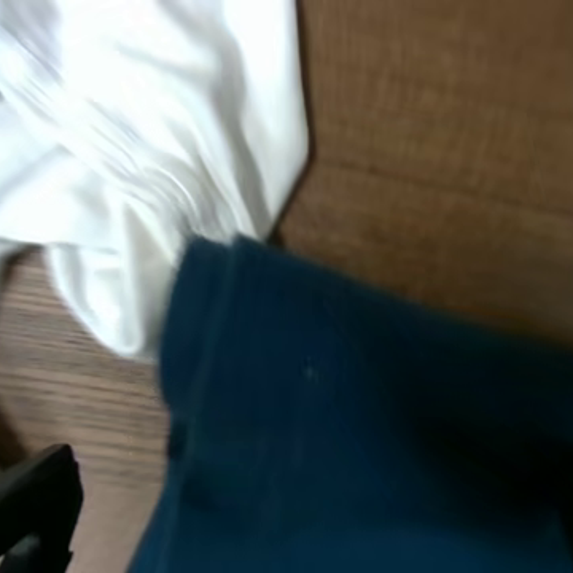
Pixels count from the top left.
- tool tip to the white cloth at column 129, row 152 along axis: 2 in
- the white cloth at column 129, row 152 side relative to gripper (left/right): Left
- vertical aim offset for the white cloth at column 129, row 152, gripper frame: Up: 2 in
